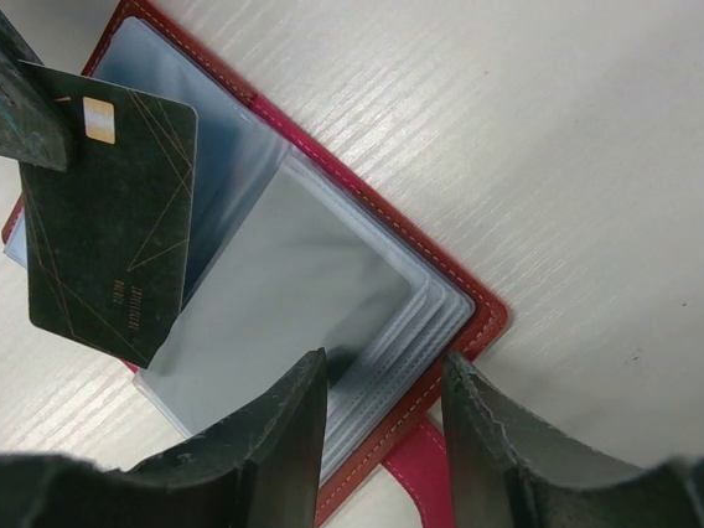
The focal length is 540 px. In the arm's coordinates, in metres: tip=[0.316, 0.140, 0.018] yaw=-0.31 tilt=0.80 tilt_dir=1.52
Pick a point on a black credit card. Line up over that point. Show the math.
Black credit card: at (108, 223)
Going straight down, the gripper lands at: (383, 359)
Error right in the picture ≈ -0.081 m
Error up in the picture ≈ 0.038 m
Picture right, in the arm's axes = (cos(yaw), sin(yaw)) = (cos(-0.31), sin(-0.31)) = (0.952, -0.305)
Picture up, in the arm's axes = (-sin(yaw), cos(yaw)) = (0.305, 0.952)
Move = error right × picture right + error up × picture up = -0.081 × (0.952, -0.305) + 0.038 × (0.305, 0.952) = (-0.066, 0.061) m
New position = tip + move = (0.316, 0.140) + (-0.066, 0.061) = (0.250, 0.201) m
Length of the move = √((-0.066)² + 0.061²) = 0.090 m
Already lined up (within 0.02 m)? 0.090 ≥ 0.02, so no
